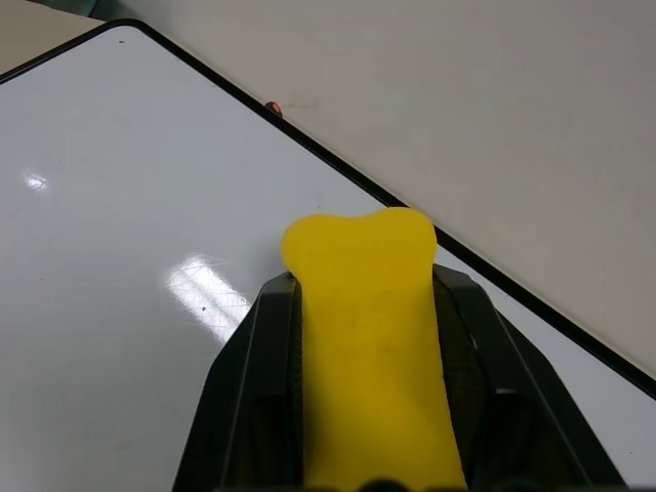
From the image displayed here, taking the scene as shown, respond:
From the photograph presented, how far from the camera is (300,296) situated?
0.09 meters

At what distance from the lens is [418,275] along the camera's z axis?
0.305 ft

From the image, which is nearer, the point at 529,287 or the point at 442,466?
the point at 442,466

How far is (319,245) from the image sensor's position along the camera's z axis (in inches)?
3.80

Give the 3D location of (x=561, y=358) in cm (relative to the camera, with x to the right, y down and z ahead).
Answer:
(6.2, 2.9, 10.4)

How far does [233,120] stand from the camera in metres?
0.14

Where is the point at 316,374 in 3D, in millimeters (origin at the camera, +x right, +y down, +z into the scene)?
(-1, 27, 84)

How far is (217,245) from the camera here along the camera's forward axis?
0.12 m

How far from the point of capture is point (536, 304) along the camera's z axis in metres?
0.11

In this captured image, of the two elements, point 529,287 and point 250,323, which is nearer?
point 250,323

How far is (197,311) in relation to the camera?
0.12 metres

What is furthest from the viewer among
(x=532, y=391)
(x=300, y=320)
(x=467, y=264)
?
(x=467, y=264)

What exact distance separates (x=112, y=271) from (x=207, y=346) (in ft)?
0.12

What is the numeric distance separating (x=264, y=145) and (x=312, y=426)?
0.297 ft

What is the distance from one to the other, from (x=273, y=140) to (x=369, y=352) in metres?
0.08

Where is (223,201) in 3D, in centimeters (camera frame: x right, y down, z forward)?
(-3.1, -1.4, 12.8)

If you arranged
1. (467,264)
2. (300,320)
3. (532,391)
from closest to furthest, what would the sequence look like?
(532,391) → (300,320) → (467,264)

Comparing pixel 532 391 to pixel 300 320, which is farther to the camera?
pixel 300 320

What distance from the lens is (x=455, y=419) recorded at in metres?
0.08

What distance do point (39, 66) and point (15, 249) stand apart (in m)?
0.08

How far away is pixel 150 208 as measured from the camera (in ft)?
0.42

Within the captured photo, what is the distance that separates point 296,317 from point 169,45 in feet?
0.42

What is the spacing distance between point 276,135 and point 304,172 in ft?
0.06
